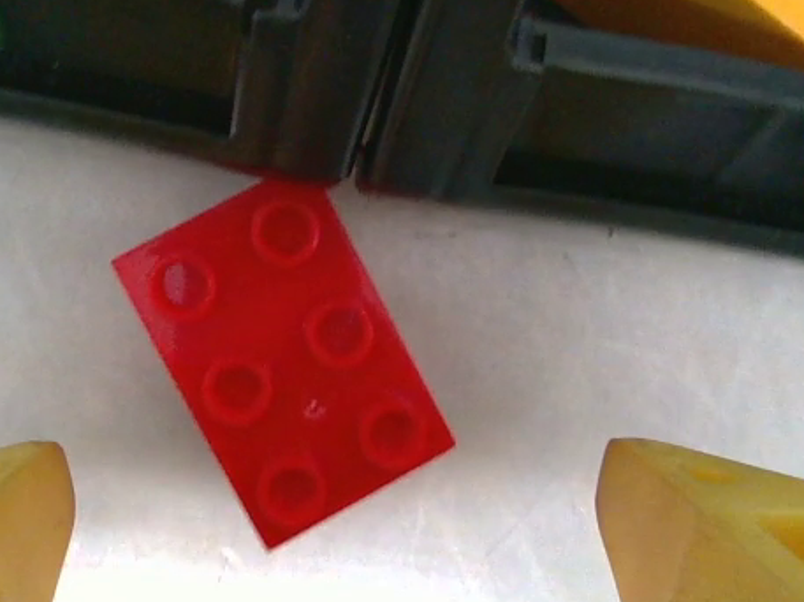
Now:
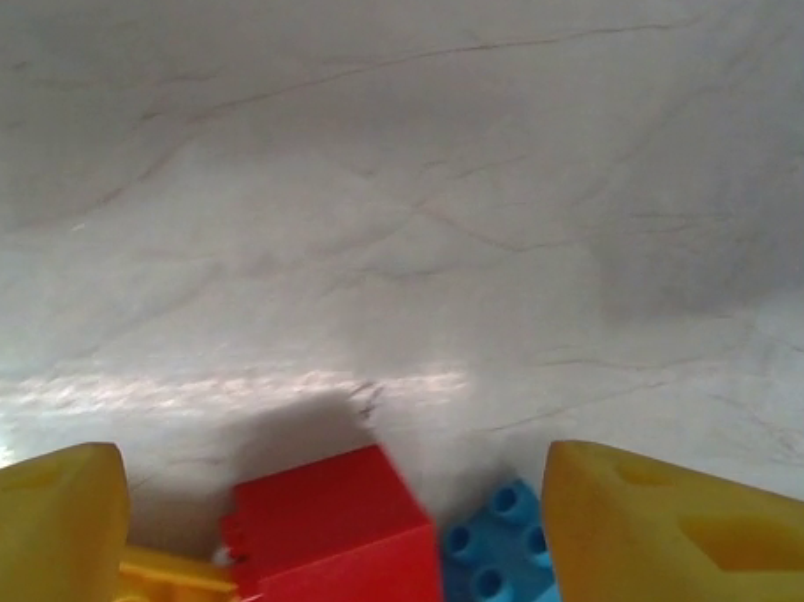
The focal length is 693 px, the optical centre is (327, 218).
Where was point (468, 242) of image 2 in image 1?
out of view
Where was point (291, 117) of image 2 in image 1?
out of view
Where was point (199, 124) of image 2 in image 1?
out of view
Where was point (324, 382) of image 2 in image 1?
out of view
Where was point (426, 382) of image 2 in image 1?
out of view
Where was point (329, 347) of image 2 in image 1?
out of view
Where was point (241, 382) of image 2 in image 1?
out of view
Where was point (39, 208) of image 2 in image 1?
out of view
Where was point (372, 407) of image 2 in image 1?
out of view
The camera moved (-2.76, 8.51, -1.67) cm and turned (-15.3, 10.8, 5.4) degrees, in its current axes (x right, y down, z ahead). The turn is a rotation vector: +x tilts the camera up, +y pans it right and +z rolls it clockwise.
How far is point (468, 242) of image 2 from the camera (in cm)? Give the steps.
Same point in image 1: out of view, so can't triangulate
Depth ≈ 16.8 cm
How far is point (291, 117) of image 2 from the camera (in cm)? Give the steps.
Same point in image 1: out of view, so can't triangulate
Depth ≈ 14.8 cm
